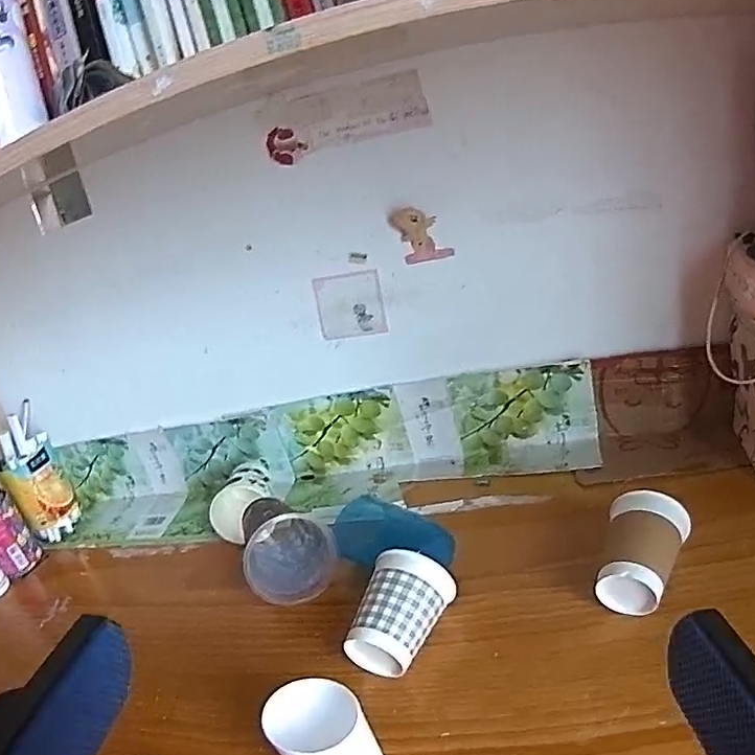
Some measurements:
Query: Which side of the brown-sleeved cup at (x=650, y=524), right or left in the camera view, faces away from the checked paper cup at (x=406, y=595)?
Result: right
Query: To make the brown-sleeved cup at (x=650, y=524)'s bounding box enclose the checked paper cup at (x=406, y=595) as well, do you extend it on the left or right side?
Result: left
